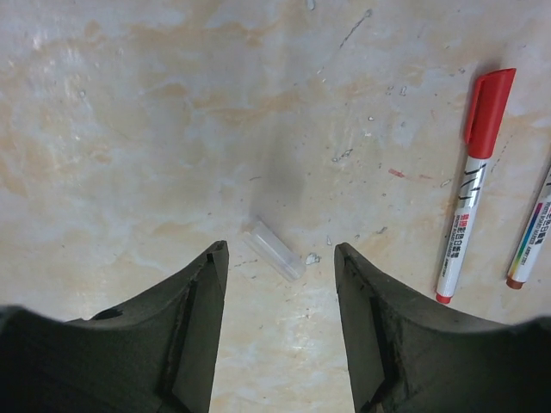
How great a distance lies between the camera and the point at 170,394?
75mm

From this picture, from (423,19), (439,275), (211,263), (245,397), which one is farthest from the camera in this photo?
(245,397)

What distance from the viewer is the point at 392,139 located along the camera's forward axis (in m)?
0.17

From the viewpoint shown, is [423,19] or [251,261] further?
[251,261]

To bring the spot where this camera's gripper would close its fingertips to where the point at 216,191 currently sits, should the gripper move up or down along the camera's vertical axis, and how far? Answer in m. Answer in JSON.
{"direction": "up", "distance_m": 0.027}

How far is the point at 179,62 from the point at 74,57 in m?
0.04

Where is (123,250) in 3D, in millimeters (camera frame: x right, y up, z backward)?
(-84, -24, -180)

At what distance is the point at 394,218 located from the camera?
190 mm

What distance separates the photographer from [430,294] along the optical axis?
223mm

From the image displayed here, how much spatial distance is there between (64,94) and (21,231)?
0.253 ft

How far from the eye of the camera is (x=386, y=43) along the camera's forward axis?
14.6 centimetres

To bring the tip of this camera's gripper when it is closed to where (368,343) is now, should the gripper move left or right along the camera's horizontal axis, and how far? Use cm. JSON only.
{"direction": "right", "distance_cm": 2.3}

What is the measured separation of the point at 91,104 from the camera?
14.4 cm

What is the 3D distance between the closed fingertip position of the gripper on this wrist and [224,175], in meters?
0.05

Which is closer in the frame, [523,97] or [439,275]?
[523,97]

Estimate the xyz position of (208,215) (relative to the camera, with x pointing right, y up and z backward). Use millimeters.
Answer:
(-37, -4, -176)

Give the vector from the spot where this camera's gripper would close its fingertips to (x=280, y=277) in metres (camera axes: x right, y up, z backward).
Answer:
(-0.001, -0.023, -0.052)

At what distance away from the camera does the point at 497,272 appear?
22.0cm

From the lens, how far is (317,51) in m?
0.14

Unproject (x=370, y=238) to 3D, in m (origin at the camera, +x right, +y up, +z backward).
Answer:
(0.053, -0.018, -0.195)

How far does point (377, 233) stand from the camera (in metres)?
0.19

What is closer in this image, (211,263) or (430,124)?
(211,263)

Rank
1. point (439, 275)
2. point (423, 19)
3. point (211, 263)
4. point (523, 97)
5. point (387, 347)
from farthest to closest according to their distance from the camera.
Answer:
1. point (439, 275)
2. point (523, 97)
3. point (423, 19)
4. point (211, 263)
5. point (387, 347)

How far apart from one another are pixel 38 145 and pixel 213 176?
7.9 cm

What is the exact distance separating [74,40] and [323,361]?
0.24 m

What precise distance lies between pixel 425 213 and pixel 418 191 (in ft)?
0.05

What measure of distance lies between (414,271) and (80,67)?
20.8cm
